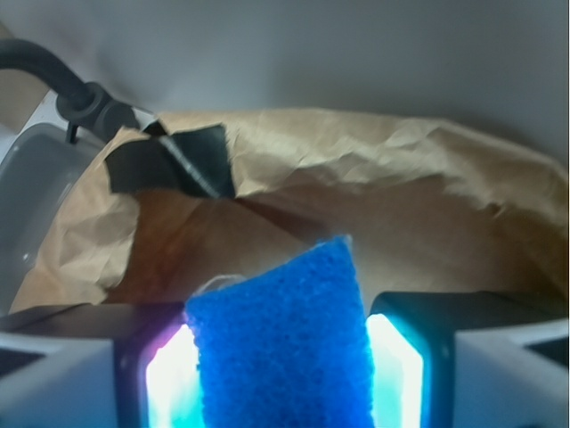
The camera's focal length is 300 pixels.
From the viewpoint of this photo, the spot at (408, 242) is 16.6 centimetres away.
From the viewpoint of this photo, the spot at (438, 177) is 8.7 centimetres away.
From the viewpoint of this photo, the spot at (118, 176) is 8.4 centimetres away.
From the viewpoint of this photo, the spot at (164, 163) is 8.9 centimetres away.
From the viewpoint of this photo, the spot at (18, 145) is 28.6 centimetres away.
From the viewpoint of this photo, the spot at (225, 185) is 9.4 centimetres away.
